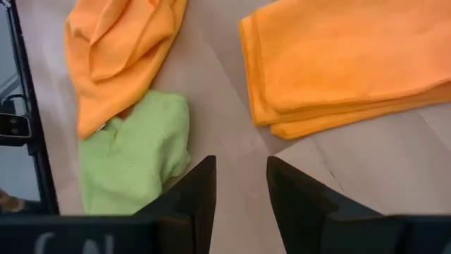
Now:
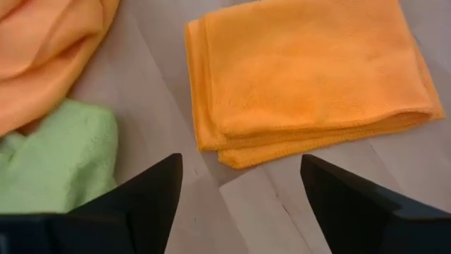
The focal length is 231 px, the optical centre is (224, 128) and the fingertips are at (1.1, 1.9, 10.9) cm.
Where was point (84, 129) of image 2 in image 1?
[164, 111]
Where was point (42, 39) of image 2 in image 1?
[133, 45]
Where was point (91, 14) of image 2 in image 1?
[166, 21]
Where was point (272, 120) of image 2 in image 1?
[318, 96]
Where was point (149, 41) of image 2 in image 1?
[209, 38]
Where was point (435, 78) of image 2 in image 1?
out of view
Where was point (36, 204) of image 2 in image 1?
[135, 167]
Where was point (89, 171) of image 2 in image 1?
[171, 142]
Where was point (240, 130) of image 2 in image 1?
[289, 106]
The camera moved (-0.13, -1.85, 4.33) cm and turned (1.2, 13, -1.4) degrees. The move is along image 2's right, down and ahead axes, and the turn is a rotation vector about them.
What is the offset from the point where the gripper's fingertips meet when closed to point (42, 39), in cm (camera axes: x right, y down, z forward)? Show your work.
In image 1: (133, 45)
Lens distortion: small
Corrected for the turn = (133, 45) rotated by (-1.2, -13, 1.4) degrees = (69, 37)
Parallax in x = 69 - 42 = 27 px
Pixels from centre = 69 - 224 = -155 px
Depth = (focal length * move right - pixels from centre * move ahead) / parallax = (231 * (-0.13) - (-155) * 4.33) / 27 = (-30.03 - (-671.15)) / 27 = 641.12 / 27 = 23.7 cm
Right of the camera ~ -19.0 cm
Down from the camera ~ -9.3 cm
Offset = (right, down, depth) - fingertips = (-19.0, -9.3, 23.7) - (1.1, 1.9, 10.9) = (-20.1, -11.2, 12.8) cm
Between the fingers? no
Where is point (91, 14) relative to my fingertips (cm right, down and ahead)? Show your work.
In image 1: (166, 21)
Lens distortion: small
Corrected for the turn = (166, 21) rotated by (-1.2, -13, 1.4) degrees = (110, 16)
Parallax in x = 110 - 91 = 19 px
Pixels from centre = 110 - 224 = -114 px
Depth = (focal length * move right - pixels from centre * move ahead) / parallax = (231 * (-0.13) - (-114) * 4.33) / 19 = (-30.03 - (-493.62)) / 19 = 463.59 / 19 = 24.4 cm
Right of the camera ~ -14.2 cm
Down from the camera ~ -12.2 cm
Offset = (right, down, depth) - fingertips = (-14.2, -12.2, 24.4) - (1.1, 1.9, 10.9) = (-15.3, -14.1, 13.5) cm
Between the fingers? no
